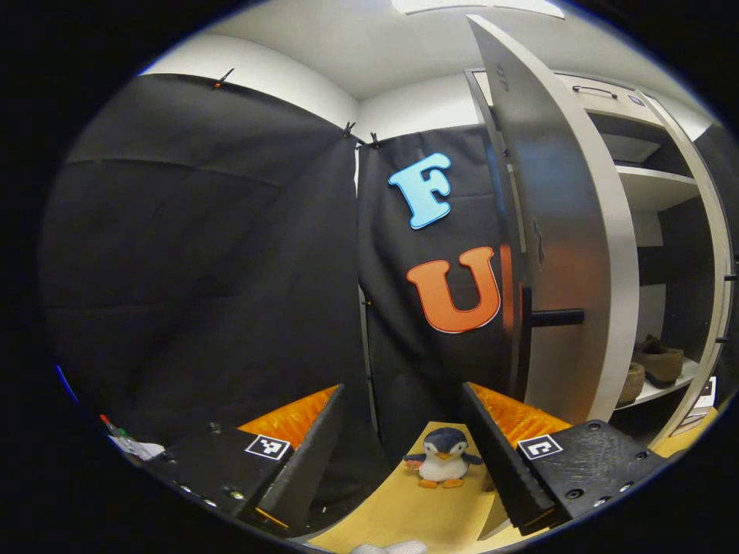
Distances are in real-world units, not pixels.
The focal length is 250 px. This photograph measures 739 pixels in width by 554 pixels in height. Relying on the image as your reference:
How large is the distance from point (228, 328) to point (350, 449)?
29.48 inches

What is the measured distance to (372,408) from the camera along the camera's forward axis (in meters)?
1.029

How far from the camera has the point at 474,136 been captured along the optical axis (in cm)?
82.3

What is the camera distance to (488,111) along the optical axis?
0.290 m

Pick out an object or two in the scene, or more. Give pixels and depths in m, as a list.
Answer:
- plush penguin (443, 459): 0.417 m

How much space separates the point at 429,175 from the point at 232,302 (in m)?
0.884

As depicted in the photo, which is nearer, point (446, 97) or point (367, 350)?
point (367, 350)

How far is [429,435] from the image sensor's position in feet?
1.519

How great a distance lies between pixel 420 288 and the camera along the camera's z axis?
36.22 inches

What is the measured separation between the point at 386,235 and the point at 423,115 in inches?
47.84

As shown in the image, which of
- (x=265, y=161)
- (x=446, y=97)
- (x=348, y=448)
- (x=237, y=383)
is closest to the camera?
(x=237, y=383)

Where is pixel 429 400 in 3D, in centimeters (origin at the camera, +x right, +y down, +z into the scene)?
(24.1, 61.4, 92.4)

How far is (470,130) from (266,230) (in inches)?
36.80

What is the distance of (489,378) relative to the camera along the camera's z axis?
31.60 inches

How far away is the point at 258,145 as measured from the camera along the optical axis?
0.617 meters

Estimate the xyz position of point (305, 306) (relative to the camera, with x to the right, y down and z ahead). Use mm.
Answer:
(-212, 107, 779)

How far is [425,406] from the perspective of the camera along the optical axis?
930mm

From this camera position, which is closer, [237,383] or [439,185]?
[237,383]
